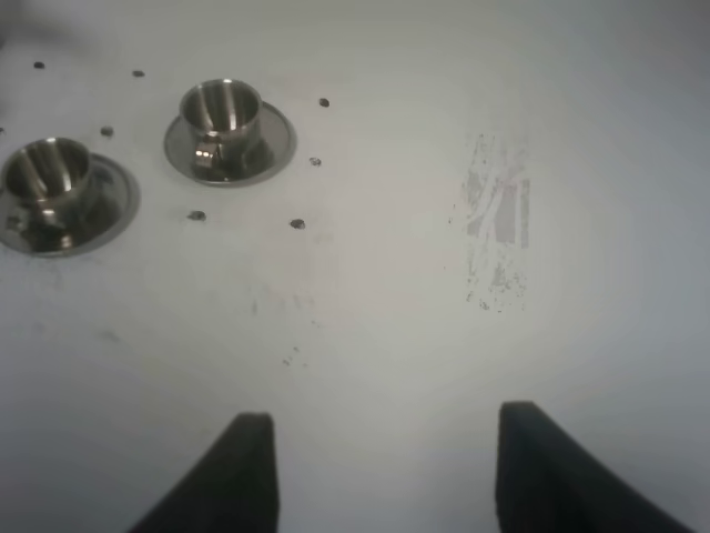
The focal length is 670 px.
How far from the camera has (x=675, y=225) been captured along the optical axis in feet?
1.499

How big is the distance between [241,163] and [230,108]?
42mm

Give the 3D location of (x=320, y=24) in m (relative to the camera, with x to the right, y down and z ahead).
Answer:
(-0.029, -0.218, 0.598)

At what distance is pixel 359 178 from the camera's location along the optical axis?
484 millimetres

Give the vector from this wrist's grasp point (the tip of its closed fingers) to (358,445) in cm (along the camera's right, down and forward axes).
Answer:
(-0.1, 6.4, 24.3)

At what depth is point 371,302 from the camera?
0.419m

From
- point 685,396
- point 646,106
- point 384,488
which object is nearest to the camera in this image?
point 384,488

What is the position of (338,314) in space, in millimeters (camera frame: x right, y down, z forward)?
(-9, 27, 414)

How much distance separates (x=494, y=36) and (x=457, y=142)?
142 mm

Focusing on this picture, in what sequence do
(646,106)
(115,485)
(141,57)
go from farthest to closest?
(141,57), (646,106), (115,485)

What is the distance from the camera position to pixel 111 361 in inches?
15.46

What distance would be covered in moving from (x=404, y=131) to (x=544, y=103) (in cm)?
11.6

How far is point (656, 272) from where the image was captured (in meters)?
0.433

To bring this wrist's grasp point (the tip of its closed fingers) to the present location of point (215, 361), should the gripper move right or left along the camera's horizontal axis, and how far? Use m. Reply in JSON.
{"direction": "left", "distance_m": 0.085}

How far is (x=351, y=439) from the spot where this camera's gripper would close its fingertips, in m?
0.253

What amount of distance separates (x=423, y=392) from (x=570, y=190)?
0.195 metres

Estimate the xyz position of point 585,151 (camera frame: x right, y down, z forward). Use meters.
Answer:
(0.173, -0.089, 0.500)

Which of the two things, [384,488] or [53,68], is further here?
[53,68]

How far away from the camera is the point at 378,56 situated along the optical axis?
22.49 inches

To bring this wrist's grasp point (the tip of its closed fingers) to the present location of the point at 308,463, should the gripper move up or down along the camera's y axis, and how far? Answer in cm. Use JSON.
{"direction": "down", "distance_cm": 7.2}

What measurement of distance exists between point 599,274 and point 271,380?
0.220 metres

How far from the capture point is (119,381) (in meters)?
0.385

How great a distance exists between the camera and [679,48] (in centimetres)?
57.6

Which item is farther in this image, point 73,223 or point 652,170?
point 652,170

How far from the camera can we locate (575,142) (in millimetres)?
506

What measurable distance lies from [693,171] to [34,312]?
0.457 meters

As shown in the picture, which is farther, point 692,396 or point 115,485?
point 692,396
